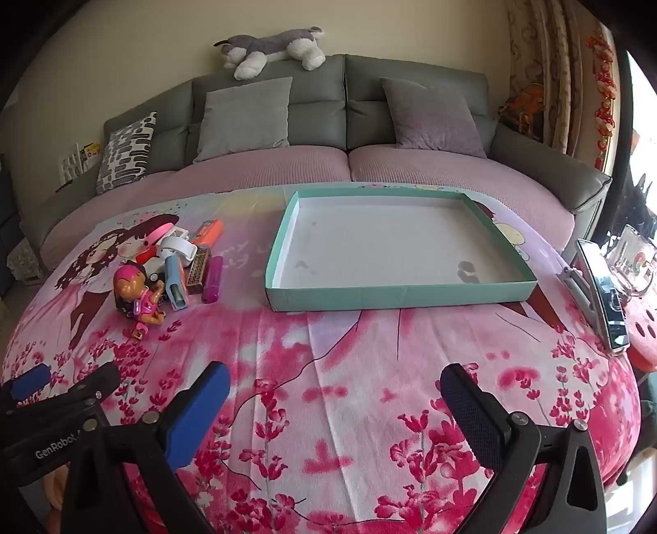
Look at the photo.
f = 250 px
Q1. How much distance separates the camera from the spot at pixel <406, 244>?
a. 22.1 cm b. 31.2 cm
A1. b. 31.2 cm

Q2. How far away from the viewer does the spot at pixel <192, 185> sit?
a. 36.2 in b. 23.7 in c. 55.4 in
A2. b. 23.7 in

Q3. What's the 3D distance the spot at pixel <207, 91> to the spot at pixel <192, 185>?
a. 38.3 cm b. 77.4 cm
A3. b. 77.4 cm

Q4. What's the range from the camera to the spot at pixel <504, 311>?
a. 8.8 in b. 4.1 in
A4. a. 8.8 in

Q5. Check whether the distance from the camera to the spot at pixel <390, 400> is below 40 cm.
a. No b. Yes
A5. b. Yes

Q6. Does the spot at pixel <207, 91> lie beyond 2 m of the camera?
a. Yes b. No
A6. b. No

